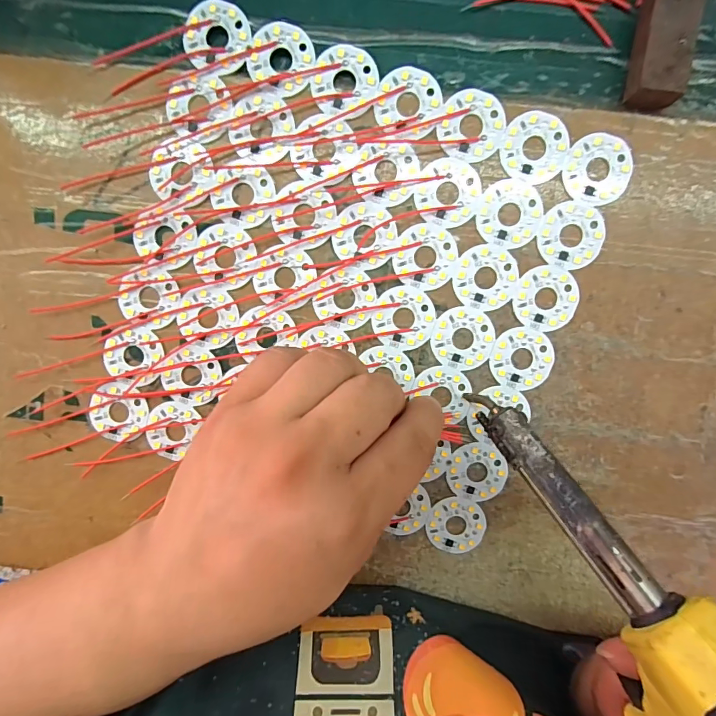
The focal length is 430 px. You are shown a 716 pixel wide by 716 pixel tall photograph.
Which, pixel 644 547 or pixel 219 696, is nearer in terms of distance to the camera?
pixel 219 696

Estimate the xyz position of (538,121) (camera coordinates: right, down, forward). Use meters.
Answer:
(0.082, -0.107, 0.201)

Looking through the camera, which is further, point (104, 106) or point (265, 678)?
point (104, 106)

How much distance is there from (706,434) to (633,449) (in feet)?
0.119

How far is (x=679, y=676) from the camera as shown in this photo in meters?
0.125

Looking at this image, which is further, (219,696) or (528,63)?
(528,63)

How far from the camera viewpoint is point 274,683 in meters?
0.179

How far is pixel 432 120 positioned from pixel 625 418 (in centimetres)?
17.1

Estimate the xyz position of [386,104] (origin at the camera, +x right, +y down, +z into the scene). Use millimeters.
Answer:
(13, -116, 204)

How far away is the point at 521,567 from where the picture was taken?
0.221 meters

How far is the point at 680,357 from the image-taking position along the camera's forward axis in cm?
20.9

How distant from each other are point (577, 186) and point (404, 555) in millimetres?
200

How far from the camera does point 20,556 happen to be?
23.1cm

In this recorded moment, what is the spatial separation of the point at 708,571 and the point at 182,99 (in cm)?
35.4

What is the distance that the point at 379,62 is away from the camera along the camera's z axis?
204 millimetres

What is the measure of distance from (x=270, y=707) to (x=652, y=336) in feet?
0.789

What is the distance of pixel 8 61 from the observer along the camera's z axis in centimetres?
21.0

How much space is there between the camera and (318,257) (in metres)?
0.212

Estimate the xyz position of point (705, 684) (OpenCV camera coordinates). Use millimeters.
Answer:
(103, 97, 122)

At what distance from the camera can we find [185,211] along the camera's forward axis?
0.691 ft

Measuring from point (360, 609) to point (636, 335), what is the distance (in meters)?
0.189
